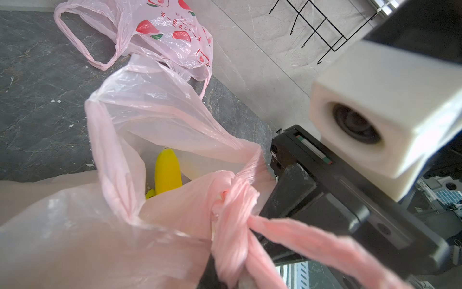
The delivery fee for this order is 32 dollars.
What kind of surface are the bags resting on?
They are resting on a dark grey surface with some small specks on it.
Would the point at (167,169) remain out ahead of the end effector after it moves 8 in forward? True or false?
false
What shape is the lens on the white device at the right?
The lens is round.
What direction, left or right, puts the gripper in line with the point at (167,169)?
That's left.
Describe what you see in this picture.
A thin pinkish plastic bag with an open top fills much of the view, and something yellow is visible inside it. Another pink bag with a red and green print lies behind it on a dark grey surface. Black gripper parts and a white device with a round lens are on the right.
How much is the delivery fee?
32 dollars
